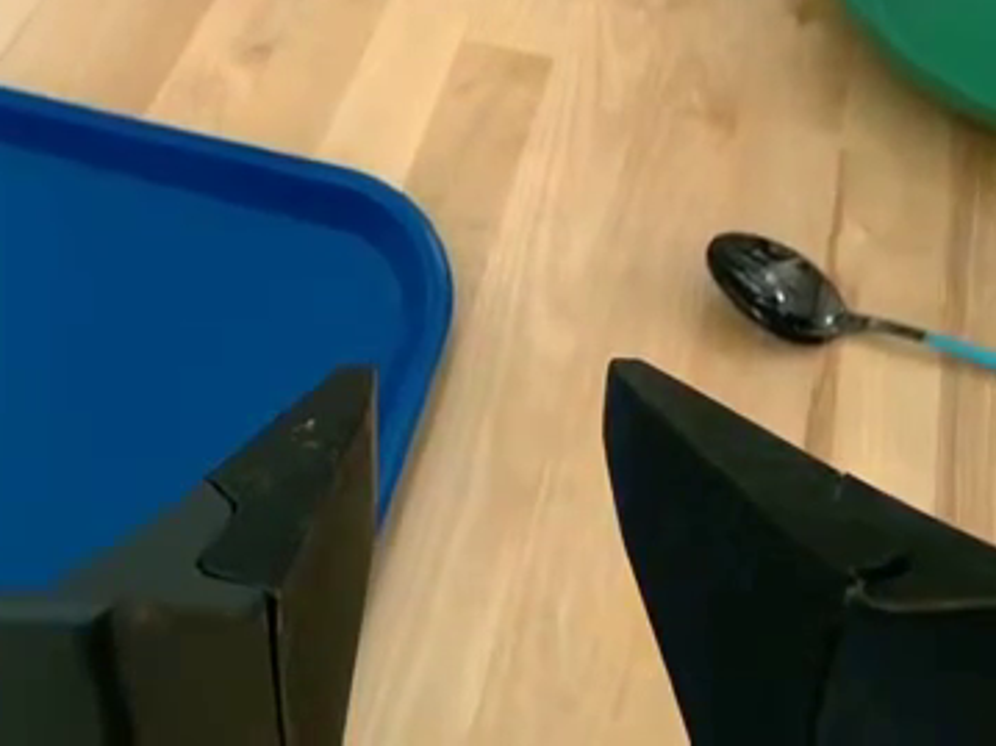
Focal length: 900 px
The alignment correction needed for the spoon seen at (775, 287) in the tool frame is 14 cm right and 8 cm down.
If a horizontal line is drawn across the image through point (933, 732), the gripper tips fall above it.
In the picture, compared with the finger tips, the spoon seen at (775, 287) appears higher.
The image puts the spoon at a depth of 36 cm.
